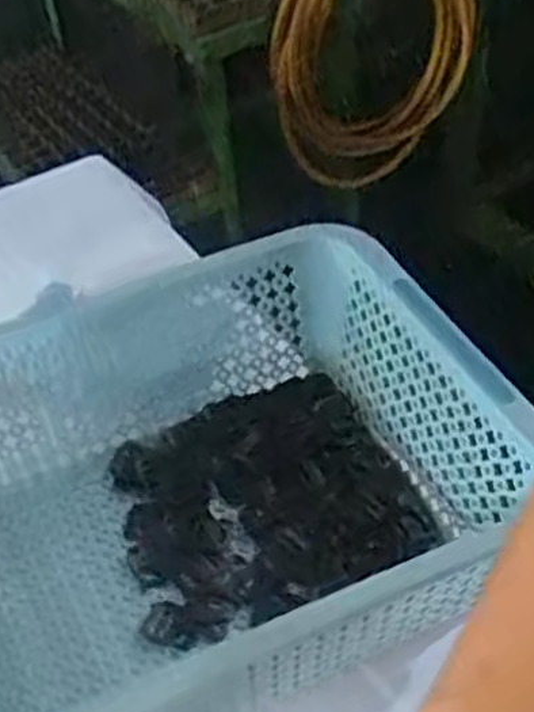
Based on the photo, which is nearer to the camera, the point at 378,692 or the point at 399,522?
the point at 378,692

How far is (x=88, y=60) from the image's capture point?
169.1 centimetres

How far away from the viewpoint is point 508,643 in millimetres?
341

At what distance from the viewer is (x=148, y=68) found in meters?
1.698

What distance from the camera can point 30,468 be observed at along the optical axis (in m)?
0.635

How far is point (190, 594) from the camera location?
563 millimetres

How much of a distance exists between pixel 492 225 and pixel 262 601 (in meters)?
1.476

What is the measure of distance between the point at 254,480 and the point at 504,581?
0.999ft

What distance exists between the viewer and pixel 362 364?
2.146ft

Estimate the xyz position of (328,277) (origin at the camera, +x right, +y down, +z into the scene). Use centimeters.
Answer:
(4.5, -5.1, 66.2)

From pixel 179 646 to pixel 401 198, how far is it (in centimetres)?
143.5

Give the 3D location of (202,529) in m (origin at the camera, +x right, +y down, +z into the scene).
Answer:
(-0.043, 0.118, 0.601)

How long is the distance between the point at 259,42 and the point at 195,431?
3.773ft

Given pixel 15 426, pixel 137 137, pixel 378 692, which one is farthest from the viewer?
pixel 137 137

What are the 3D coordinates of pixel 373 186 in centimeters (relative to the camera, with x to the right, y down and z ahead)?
(20.4, -30.3, 180.4)

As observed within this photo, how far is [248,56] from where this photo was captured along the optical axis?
5.463 ft

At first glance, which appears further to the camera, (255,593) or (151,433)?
(151,433)

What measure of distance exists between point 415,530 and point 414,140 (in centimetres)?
129.9

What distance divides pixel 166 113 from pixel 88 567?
4.069ft

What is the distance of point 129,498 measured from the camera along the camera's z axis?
626 millimetres

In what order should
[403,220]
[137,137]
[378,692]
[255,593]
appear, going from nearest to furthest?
[378,692] → [255,593] → [137,137] → [403,220]

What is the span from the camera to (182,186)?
1.719 metres

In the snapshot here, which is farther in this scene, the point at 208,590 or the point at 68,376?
the point at 68,376
